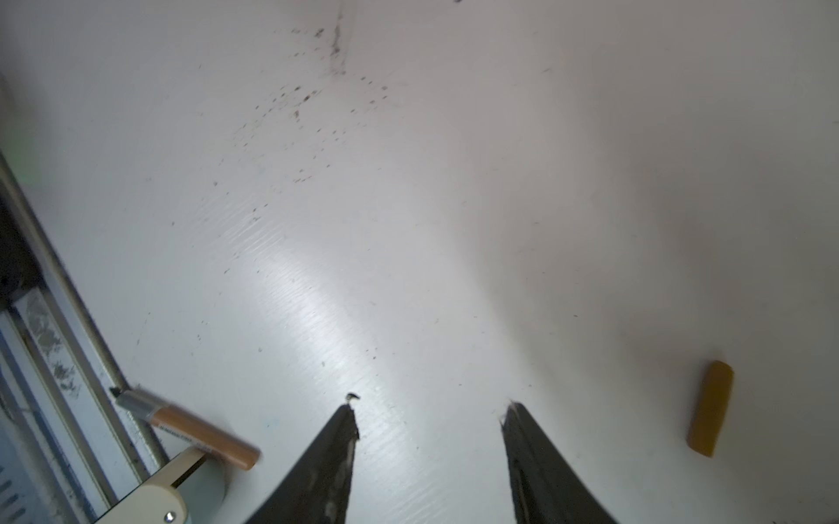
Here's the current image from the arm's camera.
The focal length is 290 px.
Operator: What lateral offset separates the brown pen cap from the gripper's fingertips?
A. left 0.187 meters
B. right 0.187 meters
Robot: B
Operator: Estimate how much forward motion is left before the fingertips come level with the brown pen cap.
A. 0.102 meters
B. 0.029 meters
C. 0.067 meters
D. 0.044 meters
Robot: C
